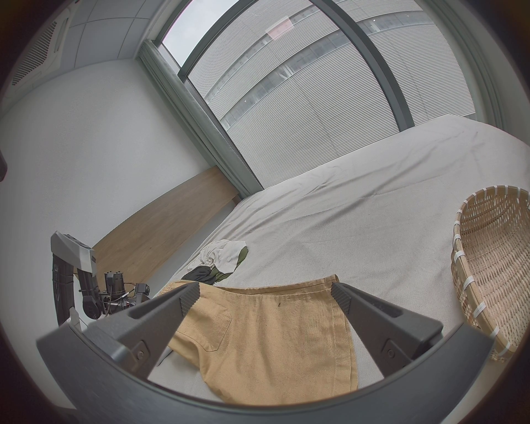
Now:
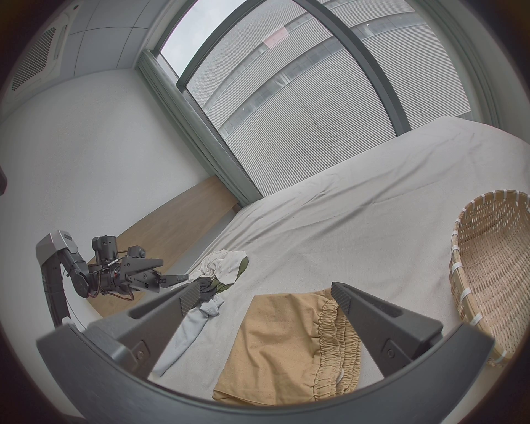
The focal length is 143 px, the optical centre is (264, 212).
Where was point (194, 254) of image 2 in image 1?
[194, 244]
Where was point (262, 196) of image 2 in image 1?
[262, 188]
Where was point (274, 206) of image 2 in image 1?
[275, 197]
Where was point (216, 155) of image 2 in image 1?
[217, 145]
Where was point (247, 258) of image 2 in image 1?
[246, 248]
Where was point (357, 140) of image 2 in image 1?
[360, 133]
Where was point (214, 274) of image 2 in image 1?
[213, 263]
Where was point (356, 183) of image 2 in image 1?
[357, 176]
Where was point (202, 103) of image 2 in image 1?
[203, 93]
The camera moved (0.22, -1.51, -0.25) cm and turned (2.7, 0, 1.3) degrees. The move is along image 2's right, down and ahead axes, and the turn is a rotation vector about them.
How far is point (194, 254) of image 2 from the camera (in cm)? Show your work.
Match in image 1: (194, 244)
Lens distortion: too large to triangulate
Depth ≈ 105.9 cm
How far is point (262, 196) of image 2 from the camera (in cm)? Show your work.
Match in image 1: (262, 188)
Lens distortion: small
With the camera's turn undone = (262, 188) rotated by (-2.7, 0, -1.3) degrees = (262, 195)
Disparity in y = 195 − 196 = -1 px, too small to triangulate
Depth ≈ 143.9 cm
